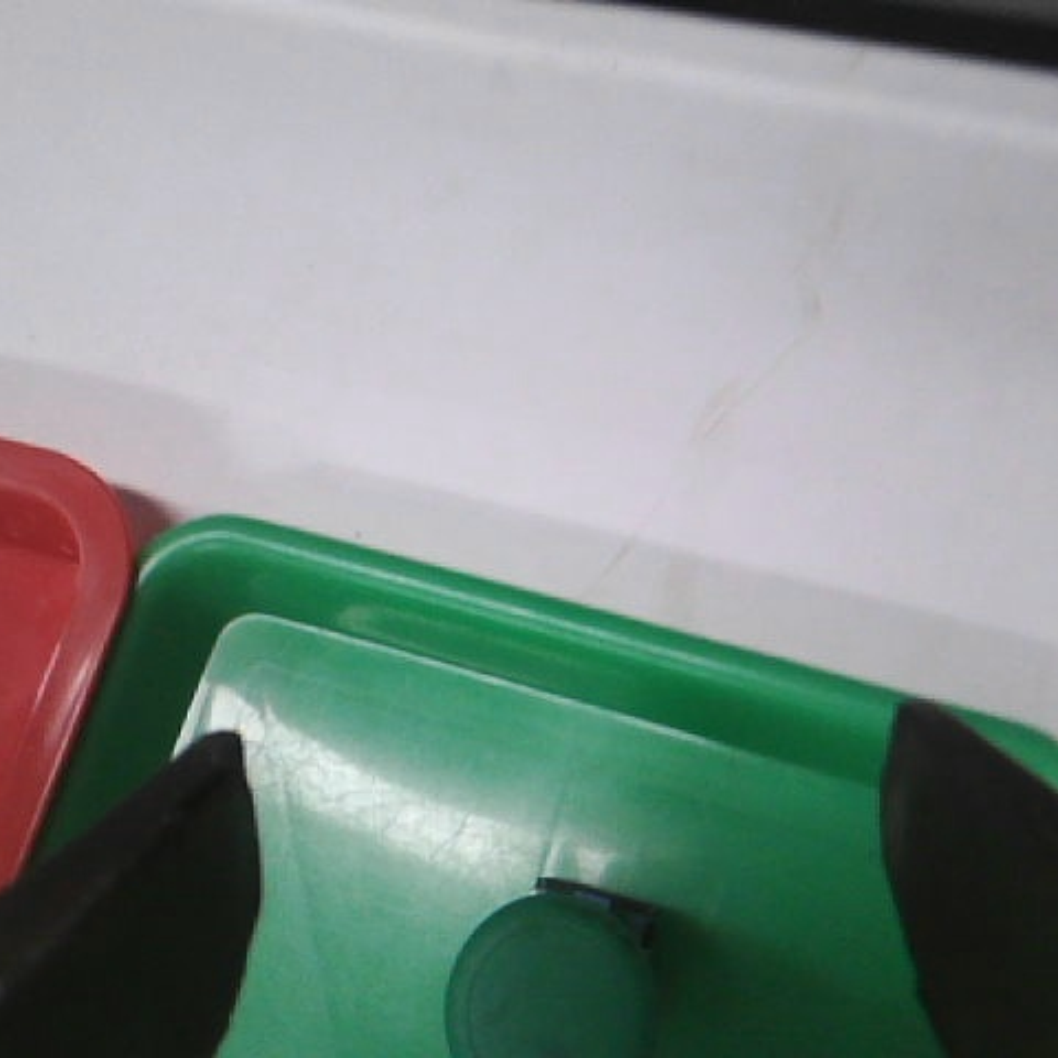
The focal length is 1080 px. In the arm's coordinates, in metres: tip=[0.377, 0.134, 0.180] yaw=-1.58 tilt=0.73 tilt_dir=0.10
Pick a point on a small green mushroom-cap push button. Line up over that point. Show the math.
Small green mushroom-cap push button: pixel (552, 975)
Going straight down, the gripper lands at: (650, 865)
Offset right in the picture ≈ -0.016 m
Offset up in the picture ≈ -0.020 m
Picture right, in the arm's axes = (cos(yaw), sin(yaw)) = (cos(-1.58), sin(-1.58)) = (-0.009, -1.000)
Picture up, in the arm's axes = (-sin(yaw), cos(yaw)) = (1.000, -0.009)
Move = offset right * picture right + offset up * picture up = -0.016 * (-0.009, -1.000) + (-0.020) * (1.000, -0.009) = (-0.020, 0.016) m
Target = tip + move = (0.377, 0.134) + (-0.020, 0.016) = (0.357, 0.150) m
Length of the move = sqrt((-0.020)^2 + 0.016^2) = 0.026 m
Lined up already (within 0.02 m)? 0.026 >= 0.02, so no
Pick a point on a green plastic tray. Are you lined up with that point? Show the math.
Green plastic tray: pixel (459, 737)
Going straight down, the gripper lands at: (650, 865)
Offset right in the picture ≈ -0.048 m
Offset up in the picture ≈ 0.033 m
Picture right, in the arm's axes = (cos(yaw), sin(yaw)) = (cos(-1.58), sin(-1.58)) = (-0.009, -1.000)
Picture up, in the arm's axes = (-sin(yaw), cos(yaw)) = (1.000, -0.009)
Move = offset right * picture right + offset up * picture up = -0.048 * (-0.009, -1.000) + 0.033 * (1.000, -0.009) = (0.033, 0.048) m
Target = tip + move = (0.377, 0.134) + (0.033, 0.048) = (0.410, 0.182) m
Length of the move = sqrt(0.033^2 + 0.048^2) = 0.058 m
Lined up (within 0.02 m)? 0.058 >= 0.02, so no
